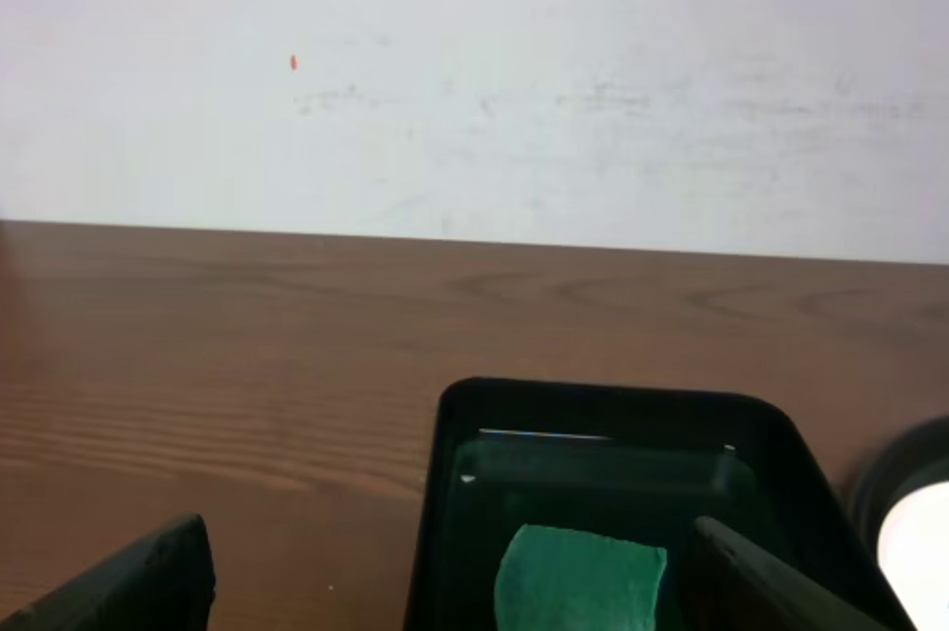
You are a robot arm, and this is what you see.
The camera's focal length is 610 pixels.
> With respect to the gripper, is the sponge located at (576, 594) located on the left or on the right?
Should be right.
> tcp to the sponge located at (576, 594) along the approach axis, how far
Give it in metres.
0.093 metres more.
